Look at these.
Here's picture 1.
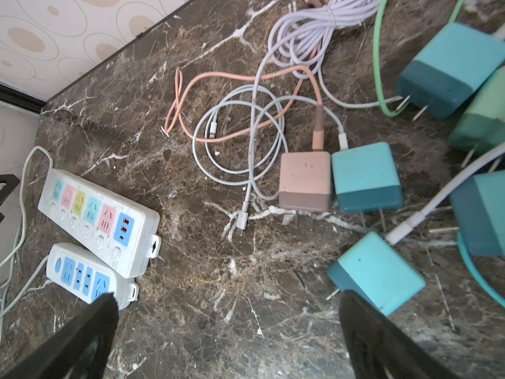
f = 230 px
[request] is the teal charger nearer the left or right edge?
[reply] right
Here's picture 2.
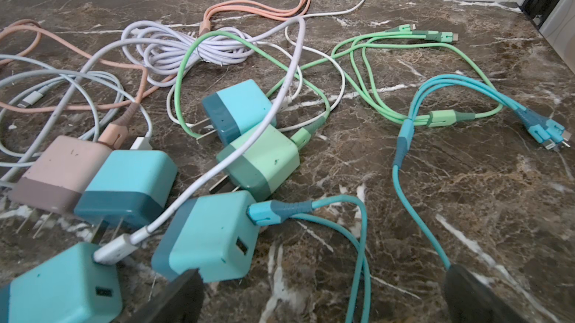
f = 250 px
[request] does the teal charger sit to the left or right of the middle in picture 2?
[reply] left
